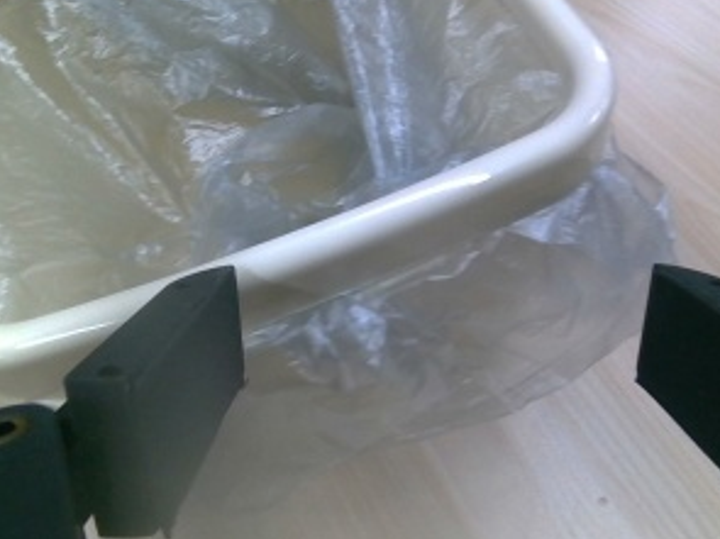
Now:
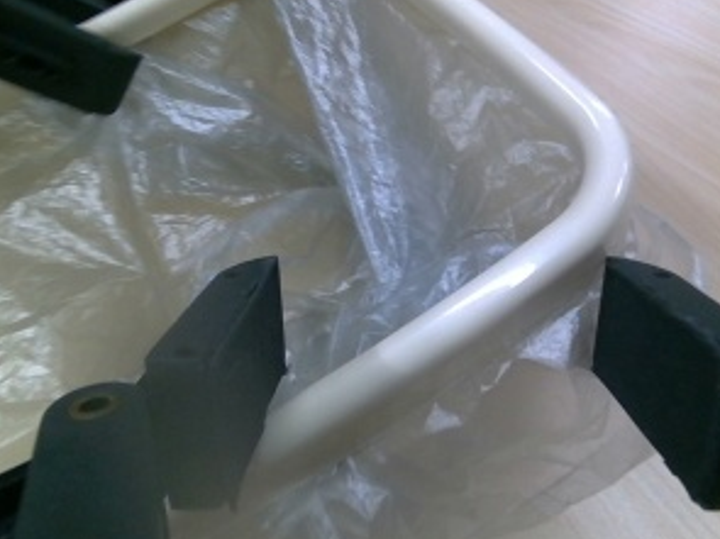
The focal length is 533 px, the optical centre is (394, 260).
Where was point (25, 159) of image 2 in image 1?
[48, 34]
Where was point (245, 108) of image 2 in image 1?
[270, 23]
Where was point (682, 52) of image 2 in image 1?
[673, 50]
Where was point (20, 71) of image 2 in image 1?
moved
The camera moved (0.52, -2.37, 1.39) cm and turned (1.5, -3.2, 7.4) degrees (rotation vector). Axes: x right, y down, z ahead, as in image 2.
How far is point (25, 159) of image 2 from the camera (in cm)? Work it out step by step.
Same point in image 1: (48, 34)
Lens distortion: small
With the camera's turn undone = (48, 34) rotated by (-1.5, 3.2, -7.4) degrees = (68, 100)
Shift in y = 100 - 159 = -59 px
Pixels from centre = 100 - 260 = -160 px
Depth = (focal length · move down - pixels from centre · move ahead) / shift = (533 · (-2.37) - (-160) · 1.39) / (-59) = (-1263.21 - (-222.4)) / (-59) = -1040.81 / (-59) = 17.6 cm
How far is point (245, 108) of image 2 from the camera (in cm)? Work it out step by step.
Same point in image 1: (270, 23)
Lens distortion: small
With the camera's turn undone = (270, 23) rotated by (-1.5, 3.2, -7.4) degrees = (274, 58)
Shift in y = 58 - 108 = -50 px
Pixels from centre = 58 - 260 = -202 px
Depth = (focal length · move down - pixels from centre · move ahead) / shift = (533 · (-2.37) - (-202) · 1.39) / (-50) = (-1263.21 - (-280.78)) / (-50) = -982.43 / (-50) = 19.6 cm
